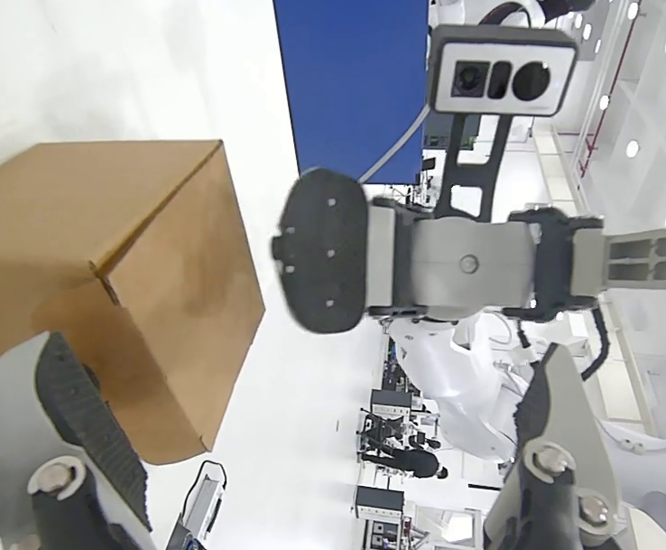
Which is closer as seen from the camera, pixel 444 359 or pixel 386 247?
pixel 386 247

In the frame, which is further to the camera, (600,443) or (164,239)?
(164,239)

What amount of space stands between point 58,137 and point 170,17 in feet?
0.40

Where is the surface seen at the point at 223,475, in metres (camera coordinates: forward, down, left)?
(1.867, 0.910, 0.504)

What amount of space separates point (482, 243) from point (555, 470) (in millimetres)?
130

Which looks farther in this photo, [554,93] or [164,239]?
[554,93]

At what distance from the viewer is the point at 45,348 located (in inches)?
3.44

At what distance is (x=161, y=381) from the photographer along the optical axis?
12.2cm

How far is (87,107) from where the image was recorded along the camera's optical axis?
0.670 feet

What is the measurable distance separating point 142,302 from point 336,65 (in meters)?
0.98

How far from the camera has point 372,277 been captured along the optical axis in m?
0.17

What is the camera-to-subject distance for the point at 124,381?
0.404 feet

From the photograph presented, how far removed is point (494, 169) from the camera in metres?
0.26

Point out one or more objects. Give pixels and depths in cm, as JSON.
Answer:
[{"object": "carton", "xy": [73, 257], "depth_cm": 10.4}]

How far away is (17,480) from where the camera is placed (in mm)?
68

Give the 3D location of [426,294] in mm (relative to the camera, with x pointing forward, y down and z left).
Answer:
(195, 9, -42)

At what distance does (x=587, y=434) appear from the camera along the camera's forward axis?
88 mm

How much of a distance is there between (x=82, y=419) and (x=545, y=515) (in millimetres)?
89
